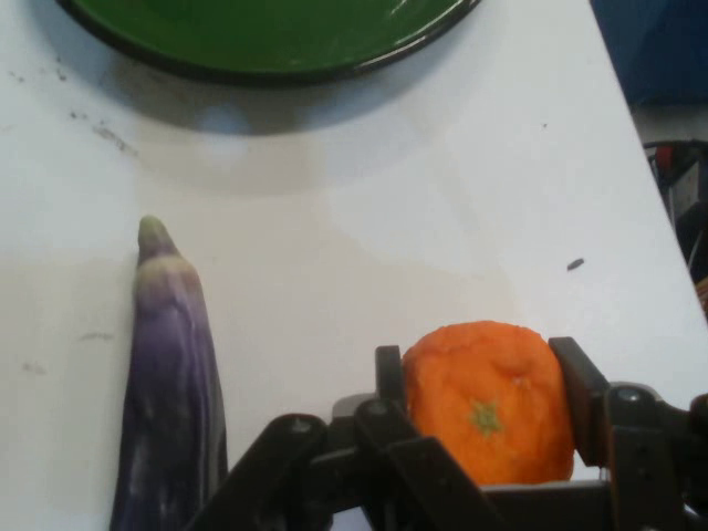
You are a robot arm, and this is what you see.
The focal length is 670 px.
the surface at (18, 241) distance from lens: 26.7 cm
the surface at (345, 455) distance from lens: 12.9 cm
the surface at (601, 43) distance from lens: 31.5 cm
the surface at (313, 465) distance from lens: 12.6 cm
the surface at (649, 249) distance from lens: 27.9 cm
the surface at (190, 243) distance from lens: 27.0 cm
